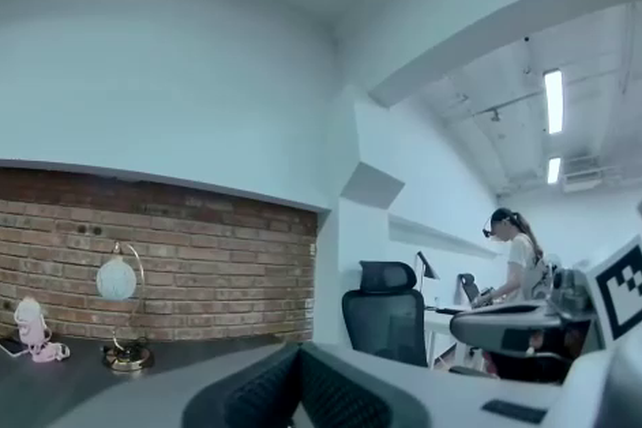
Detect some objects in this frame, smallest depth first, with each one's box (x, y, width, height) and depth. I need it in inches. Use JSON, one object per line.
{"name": "gold table lamp", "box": [97, 241, 57, 131], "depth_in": 19.7}
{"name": "black office chair", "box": [342, 262, 86, 106], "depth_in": 35.8}
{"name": "black office chair", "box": [458, 273, 22, 30], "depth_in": 90.0}

